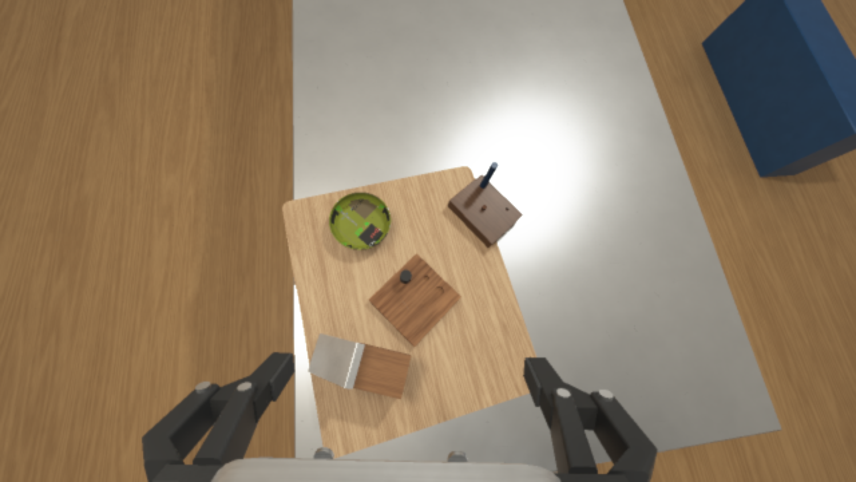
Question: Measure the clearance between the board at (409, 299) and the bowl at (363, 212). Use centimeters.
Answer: 4.3

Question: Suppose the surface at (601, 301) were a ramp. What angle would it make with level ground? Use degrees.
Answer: 0

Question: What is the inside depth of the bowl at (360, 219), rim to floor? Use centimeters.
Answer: 1.6

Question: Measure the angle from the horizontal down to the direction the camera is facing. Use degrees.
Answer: 72

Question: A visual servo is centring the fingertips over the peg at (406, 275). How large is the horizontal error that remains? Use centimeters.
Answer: 9.2

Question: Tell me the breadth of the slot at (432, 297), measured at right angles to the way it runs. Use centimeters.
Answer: 1.2

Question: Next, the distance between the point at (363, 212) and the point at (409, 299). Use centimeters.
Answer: 13.5

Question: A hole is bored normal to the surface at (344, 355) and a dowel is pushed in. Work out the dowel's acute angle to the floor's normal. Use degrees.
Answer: 50

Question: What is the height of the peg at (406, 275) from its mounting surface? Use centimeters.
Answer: 2.0

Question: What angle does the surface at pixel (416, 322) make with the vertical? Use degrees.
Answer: 90

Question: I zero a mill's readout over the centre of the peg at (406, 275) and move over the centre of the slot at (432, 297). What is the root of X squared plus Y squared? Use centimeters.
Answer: 4.3

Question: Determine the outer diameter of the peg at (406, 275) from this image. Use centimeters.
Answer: 1.4

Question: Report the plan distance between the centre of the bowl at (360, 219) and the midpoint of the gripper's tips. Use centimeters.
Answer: 17.4

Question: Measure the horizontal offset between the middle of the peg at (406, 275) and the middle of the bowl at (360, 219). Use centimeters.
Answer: 9.6

